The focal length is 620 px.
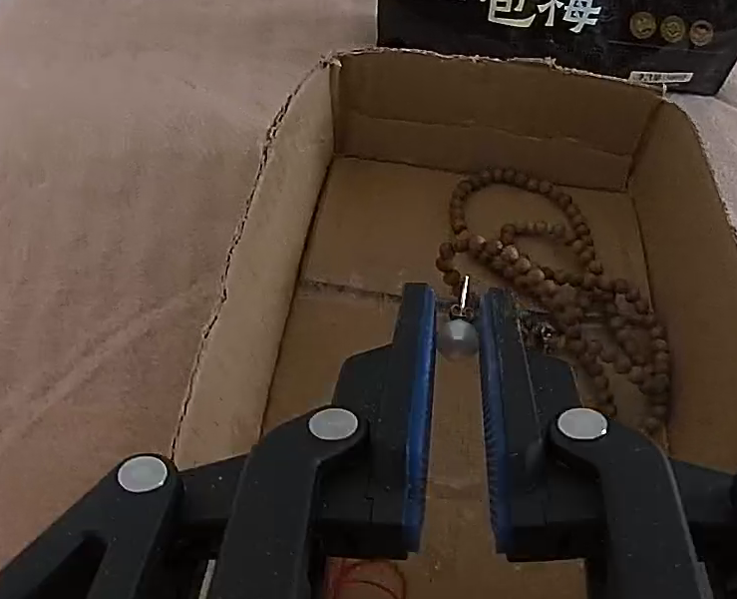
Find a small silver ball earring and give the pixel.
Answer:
(458,336)

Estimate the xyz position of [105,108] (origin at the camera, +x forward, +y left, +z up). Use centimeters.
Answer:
(31.9, 15.4, 10.0)

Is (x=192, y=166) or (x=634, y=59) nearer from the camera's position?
(x=192, y=166)

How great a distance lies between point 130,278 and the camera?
259mm

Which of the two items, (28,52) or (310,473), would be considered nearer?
(310,473)

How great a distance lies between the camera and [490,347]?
4.08 inches

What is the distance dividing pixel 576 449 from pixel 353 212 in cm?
21.0

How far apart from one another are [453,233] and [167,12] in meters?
0.261

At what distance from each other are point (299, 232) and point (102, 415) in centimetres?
11.3

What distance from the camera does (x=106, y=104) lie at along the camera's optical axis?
321 mm

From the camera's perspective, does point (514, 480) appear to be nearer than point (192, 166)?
Yes

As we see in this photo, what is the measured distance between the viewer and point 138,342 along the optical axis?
24.3 cm

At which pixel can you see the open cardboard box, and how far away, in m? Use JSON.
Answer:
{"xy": [717, 217], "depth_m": 0.211}

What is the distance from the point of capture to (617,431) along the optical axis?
0.263 feet

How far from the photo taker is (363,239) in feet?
0.884

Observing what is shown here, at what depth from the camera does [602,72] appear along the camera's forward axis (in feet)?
1.071

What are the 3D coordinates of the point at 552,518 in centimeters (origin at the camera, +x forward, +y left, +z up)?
(7.3, -2.2, -2.9)

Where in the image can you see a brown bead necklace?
(569, 289)

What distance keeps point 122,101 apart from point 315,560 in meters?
0.320

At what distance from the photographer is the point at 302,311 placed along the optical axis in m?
0.252
